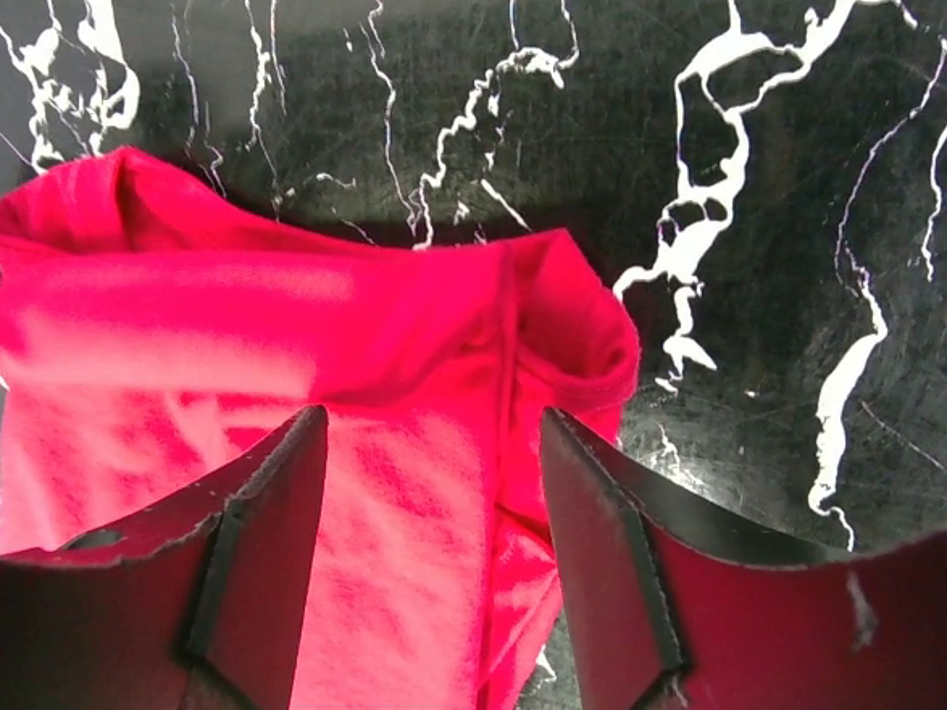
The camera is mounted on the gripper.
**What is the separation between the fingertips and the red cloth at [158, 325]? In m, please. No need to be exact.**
0.08

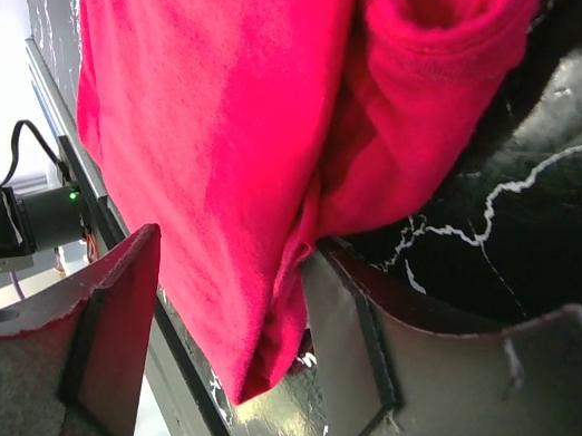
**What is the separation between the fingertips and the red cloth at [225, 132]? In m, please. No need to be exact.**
0.04

